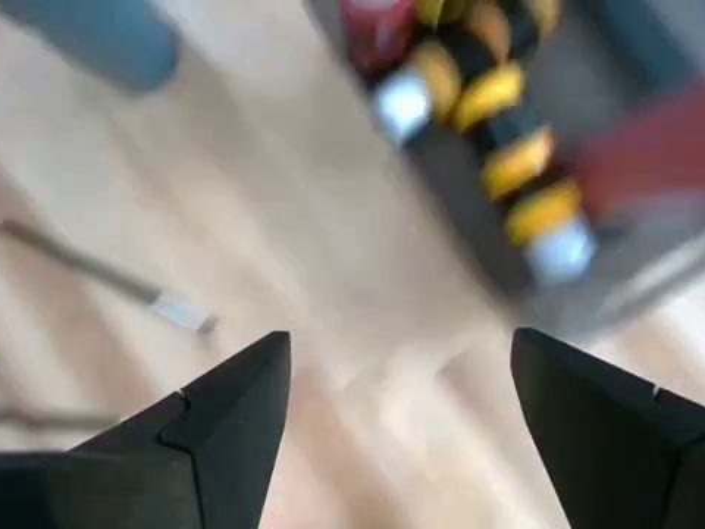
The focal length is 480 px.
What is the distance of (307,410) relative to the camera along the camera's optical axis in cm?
27.2

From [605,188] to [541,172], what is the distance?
3.3 centimetres

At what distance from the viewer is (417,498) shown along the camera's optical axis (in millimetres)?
265

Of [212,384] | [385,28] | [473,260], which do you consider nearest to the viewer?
[212,384]

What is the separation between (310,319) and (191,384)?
0.196m

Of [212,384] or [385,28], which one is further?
[385,28]

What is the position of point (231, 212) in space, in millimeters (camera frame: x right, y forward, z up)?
(-70, 279, 30)

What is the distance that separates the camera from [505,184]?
23.1 cm

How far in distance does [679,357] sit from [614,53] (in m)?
0.170

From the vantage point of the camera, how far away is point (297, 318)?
27.4cm

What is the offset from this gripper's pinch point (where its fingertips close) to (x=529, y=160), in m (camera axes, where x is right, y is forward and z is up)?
(0.071, 0.115, 0.068)

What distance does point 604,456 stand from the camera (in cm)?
7.2

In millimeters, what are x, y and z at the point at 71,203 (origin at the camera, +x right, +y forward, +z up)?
(-169, 288, 37)

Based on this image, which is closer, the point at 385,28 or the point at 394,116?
the point at 385,28

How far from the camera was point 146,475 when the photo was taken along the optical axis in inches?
1.88

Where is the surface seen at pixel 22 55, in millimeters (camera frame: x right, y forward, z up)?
(-203, 294, 129)

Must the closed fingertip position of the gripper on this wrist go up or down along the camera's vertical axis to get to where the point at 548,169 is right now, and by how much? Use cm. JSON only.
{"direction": "up", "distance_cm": 6.5}

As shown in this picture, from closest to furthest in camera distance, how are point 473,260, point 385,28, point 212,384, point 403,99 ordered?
point 212,384 < point 385,28 < point 403,99 < point 473,260

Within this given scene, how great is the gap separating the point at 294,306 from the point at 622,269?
18.3cm

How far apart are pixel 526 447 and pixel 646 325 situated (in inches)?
3.69

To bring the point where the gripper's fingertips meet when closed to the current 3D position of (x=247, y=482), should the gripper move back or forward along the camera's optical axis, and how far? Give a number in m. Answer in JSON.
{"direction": "back", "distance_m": 0.032}

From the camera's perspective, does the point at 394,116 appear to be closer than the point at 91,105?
Yes

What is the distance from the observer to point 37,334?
11.36 inches

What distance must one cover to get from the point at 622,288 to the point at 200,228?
240 millimetres

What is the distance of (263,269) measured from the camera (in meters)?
0.276

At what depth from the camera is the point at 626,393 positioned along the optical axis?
0.071 m

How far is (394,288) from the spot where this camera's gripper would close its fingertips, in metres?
0.160
